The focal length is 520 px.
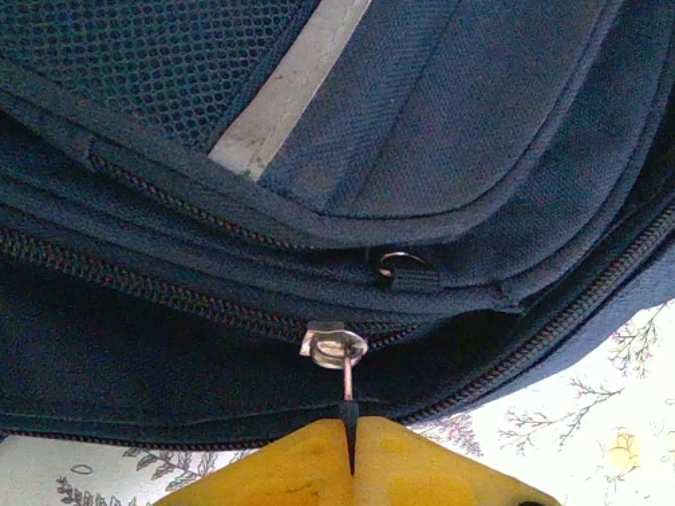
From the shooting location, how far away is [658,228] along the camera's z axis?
0.403 feet

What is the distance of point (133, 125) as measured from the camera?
3.43 inches

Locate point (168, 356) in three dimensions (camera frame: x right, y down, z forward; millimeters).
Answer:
(-41, 25, 127)

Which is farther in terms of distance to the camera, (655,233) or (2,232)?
(655,233)

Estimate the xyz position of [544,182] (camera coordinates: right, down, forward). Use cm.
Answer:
(4.9, -1.7, 12.4)

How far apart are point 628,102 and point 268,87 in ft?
0.321

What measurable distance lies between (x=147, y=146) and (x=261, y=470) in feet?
0.179

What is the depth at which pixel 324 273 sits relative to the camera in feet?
0.336

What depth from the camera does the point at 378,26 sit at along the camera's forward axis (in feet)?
0.344

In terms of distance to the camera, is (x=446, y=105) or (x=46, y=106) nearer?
(x=46, y=106)

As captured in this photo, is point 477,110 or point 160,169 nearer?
point 160,169

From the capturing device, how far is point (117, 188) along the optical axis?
0.092 meters

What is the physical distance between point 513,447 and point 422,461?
12.1 centimetres

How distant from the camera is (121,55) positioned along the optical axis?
9.0 centimetres

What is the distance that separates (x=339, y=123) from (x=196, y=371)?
70 mm

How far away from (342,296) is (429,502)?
0.141 feet

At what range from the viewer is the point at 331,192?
9.4 cm

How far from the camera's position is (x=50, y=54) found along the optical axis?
8.7 cm

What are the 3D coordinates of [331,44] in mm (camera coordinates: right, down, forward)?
(-1, -41, 102)

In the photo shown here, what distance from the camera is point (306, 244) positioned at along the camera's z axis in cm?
9.7

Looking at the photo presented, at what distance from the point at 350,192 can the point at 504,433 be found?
0.403 feet
